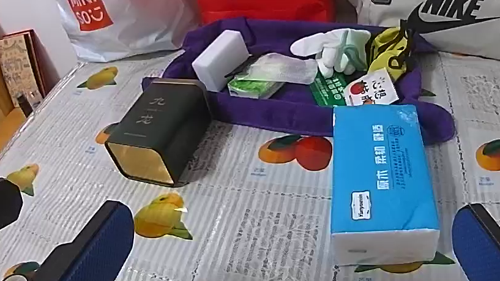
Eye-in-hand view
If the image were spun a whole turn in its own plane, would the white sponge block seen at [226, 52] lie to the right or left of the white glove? Left
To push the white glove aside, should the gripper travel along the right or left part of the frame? Right
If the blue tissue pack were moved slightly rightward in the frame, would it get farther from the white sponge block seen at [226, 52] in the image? Yes
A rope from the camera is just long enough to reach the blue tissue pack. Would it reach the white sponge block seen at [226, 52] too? No
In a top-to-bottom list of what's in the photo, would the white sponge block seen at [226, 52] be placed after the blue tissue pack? No
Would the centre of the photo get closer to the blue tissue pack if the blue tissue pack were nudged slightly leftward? Yes
